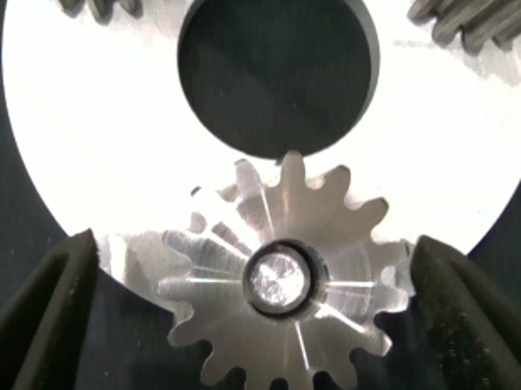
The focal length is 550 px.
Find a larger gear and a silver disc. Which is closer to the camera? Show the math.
Larger gear: at (289, 282), depth ~ 11.1 cm
Silver disc: at (120, 151), depth ~ 13.5 cm
Comparison: 11.1 < 13.5
Closer to the camera: larger gear
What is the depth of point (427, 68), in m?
0.14
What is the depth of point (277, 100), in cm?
14.4
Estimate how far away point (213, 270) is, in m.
0.11
